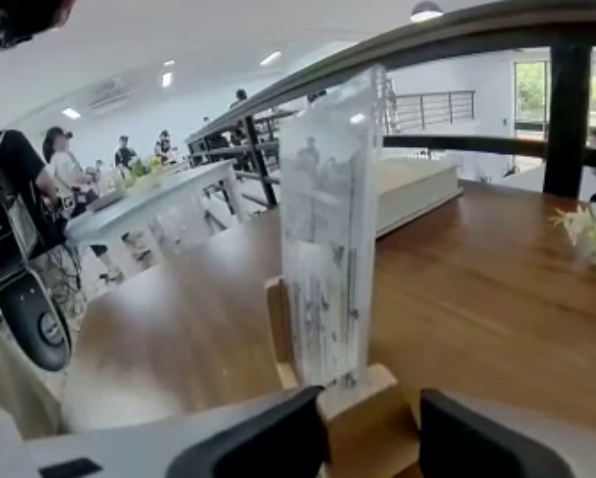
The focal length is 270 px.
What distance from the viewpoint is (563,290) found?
5.17 inches

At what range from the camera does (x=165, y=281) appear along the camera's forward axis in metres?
0.386

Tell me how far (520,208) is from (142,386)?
0.439 m

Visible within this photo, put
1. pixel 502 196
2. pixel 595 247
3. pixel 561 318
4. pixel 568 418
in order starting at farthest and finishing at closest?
pixel 502 196 > pixel 595 247 > pixel 561 318 > pixel 568 418

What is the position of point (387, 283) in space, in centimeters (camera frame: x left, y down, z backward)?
(-7.6, 3.9, -22.1)

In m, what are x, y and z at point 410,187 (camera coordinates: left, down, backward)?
(-0.132, -0.064, -0.300)

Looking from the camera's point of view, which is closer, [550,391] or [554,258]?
[550,391]

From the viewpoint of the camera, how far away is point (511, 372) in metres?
0.107

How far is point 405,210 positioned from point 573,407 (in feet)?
0.861

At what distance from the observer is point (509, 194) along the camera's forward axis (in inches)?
11.56

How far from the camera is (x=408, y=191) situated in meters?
0.300

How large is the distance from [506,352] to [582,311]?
0.228 ft

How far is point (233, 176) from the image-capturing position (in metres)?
1.495

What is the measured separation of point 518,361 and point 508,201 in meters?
0.258

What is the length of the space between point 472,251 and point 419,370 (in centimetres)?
14.0

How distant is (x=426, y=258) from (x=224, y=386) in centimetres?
20.3

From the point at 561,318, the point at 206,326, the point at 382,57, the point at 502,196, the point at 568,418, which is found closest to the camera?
the point at 568,418

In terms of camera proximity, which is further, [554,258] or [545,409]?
[554,258]

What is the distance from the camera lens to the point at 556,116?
0.252 metres

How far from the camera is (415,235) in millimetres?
277

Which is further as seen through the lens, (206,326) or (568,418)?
(206,326)

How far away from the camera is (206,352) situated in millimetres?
225

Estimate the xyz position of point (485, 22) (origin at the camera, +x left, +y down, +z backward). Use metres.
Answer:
(-0.257, -0.344, -0.281)
